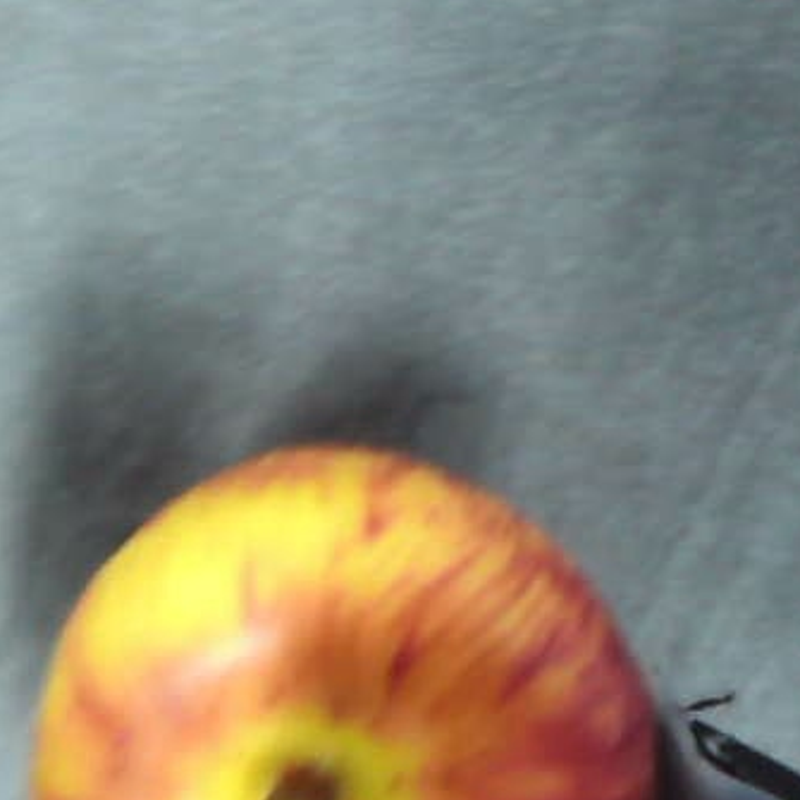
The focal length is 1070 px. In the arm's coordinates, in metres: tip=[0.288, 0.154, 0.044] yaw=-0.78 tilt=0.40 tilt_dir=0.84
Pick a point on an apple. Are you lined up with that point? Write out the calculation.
Apple: pixel (342, 774)
Spot straight below the gripper: (275, 727)
Offset right in the picture ≈ 0.007 m
Offset up in the picture ≈ 0.000 m
Picture right, in the arm's axes = (cos(yaw), sin(yaw)) = (cos(-0.78), sin(-0.78)) = (0.711, -0.703)
Picture up, in the arm's axes = (-sin(yaw), cos(yaw)) = (0.703, 0.711)
Move = offset right × picture right + offset up × picture up = 0.007 × (0.711, -0.703) + 0.000 × (0.703, 0.711) = (0.005, -0.005) m
Goal = tip + move = (0.288, 0.154) + (0.005, -0.005) = (0.293, 0.149) m
Length of the move = √(0.005² + (-0.005)²) = 0.007 m
Lined up (within 0.02 m)? 0.007 < 0.02, so yes
